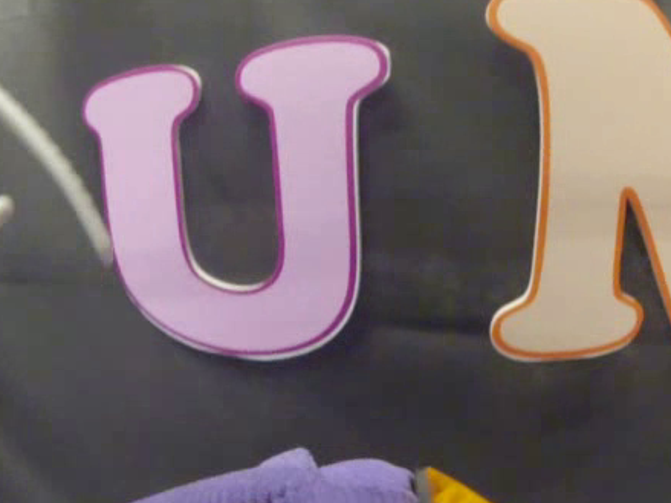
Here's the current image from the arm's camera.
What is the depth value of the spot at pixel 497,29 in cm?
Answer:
Estimated at 28 cm.
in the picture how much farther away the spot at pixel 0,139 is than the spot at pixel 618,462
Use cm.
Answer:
11 cm more distance.
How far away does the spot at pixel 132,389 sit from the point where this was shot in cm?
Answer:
I'd say 42 cm.
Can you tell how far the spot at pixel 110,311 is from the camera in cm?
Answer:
42 cm or so.
